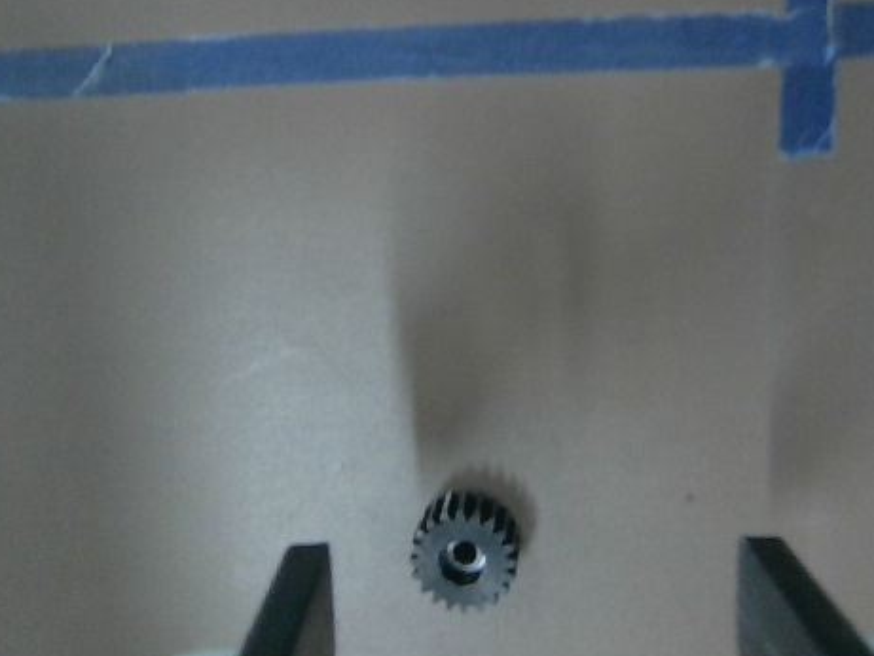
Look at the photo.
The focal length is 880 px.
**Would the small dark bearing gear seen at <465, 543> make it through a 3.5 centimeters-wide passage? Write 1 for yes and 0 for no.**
1

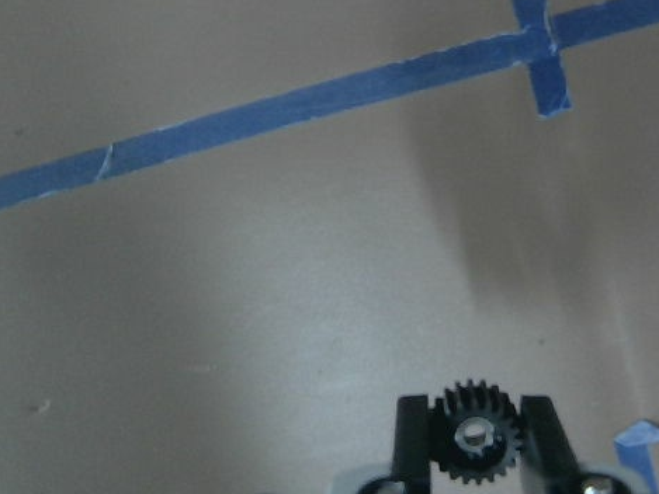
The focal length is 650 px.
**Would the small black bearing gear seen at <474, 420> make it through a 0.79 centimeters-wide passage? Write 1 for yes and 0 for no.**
0

